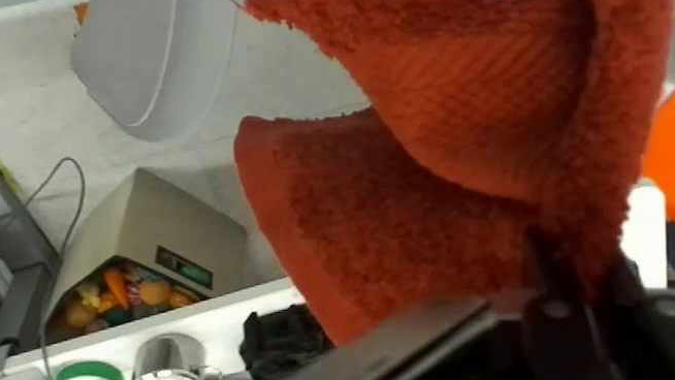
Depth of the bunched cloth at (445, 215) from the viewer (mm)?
173mm
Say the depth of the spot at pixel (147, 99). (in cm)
58.0cm
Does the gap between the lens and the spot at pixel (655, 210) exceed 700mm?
yes
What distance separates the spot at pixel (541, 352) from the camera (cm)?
10.6cm
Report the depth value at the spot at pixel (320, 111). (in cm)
154.1cm
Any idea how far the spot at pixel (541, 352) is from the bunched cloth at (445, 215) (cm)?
6.9cm
